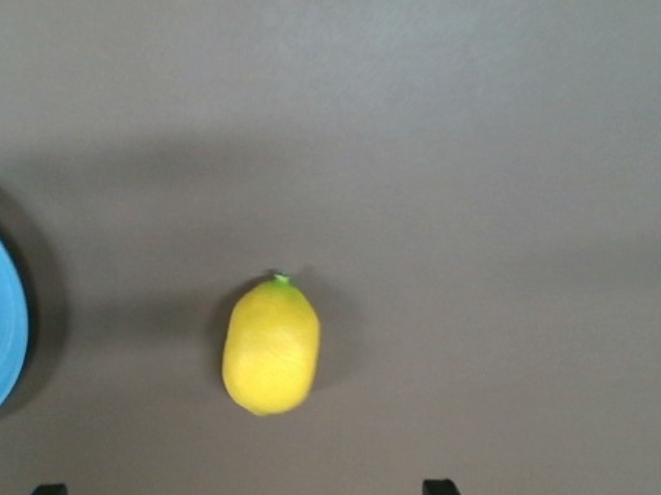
Could a parallel gripper set to 7 cm close around the lemon?
A. No
B. Yes

B. Yes

please estimate depth for the lemon
A. 35.4 cm
B. 57.4 cm

A. 35.4 cm

Measure the lemon for me, longest side.
A. 8.8 cm
B. 16.0 cm

A. 8.8 cm

